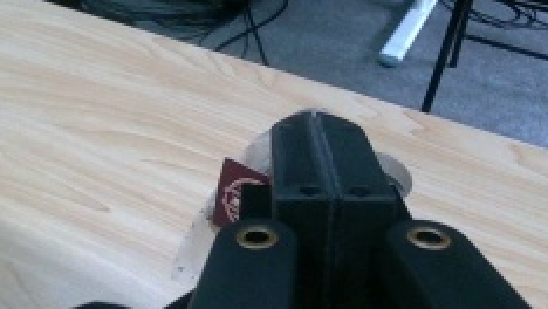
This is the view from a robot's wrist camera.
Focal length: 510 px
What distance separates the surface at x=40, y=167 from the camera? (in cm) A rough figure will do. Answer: 34
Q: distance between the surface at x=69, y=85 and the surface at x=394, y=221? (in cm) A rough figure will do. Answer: 38
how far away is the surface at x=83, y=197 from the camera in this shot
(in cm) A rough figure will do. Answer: 32
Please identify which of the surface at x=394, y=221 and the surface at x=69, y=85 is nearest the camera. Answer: surface at x=394, y=221
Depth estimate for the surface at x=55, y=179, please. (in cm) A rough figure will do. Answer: 33
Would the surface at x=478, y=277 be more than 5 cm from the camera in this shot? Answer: Yep
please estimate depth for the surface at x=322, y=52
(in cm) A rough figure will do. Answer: 159
